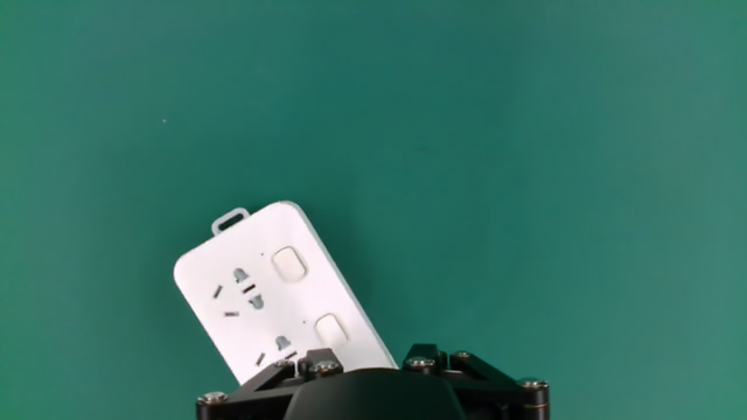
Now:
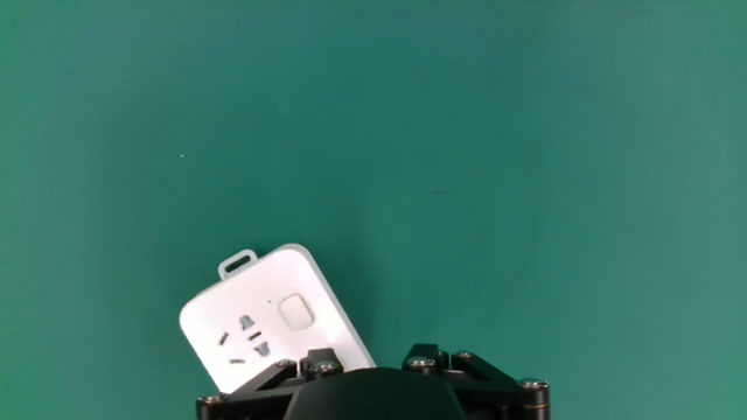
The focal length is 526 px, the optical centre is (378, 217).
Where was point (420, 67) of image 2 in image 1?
[407, 25]
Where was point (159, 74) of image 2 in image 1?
[150, 36]
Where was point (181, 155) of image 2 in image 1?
[173, 116]
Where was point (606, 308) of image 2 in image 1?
[596, 261]
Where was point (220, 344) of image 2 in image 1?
[214, 297]
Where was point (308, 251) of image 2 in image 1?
[301, 208]
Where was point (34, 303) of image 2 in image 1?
[30, 265]
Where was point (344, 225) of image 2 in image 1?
[336, 183]
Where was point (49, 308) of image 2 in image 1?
[45, 270]
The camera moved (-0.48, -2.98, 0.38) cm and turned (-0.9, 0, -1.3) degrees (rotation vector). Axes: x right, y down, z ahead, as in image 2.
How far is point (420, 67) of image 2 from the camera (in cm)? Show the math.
In image 1: (407, 25)
Lens distortion: small
With the camera's turn undone = (407, 25) rotated by (0.9, 0, 1.3) degrees = (412, 16)
Disparity in y = 16 - 67 = -51 px
Pixels from centre = 16 - 217 = -201 px
Depth = (focal length * move down - pixels from centre * move ahead) / disparity = (526 * (-2.98) - (-201) * 0.38) / (-51) = (-1567.48 - (-76.38)) / (-51) = -1491.1 / (-51) = 29.2 cm
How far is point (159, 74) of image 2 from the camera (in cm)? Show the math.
In image 1: (150, 36)
Lens distortion: small
With the camera's turn undone = (150, 36) rotated by (0.9, 0, 1.3) degrees = (153, 22)
Disparity in y = 22 - 74 = -52 px
Pixels from centre = 22 - 217 = -195 px
Depth = (focal length * move down - pixels from centre * move ahead) / disparity = (526 * (-2.98) - (-195) * 0.38) / (-52) = (-1567.48 - (-74.1)) / (-52) = -1493.38 / (-52) = 28.7 cm
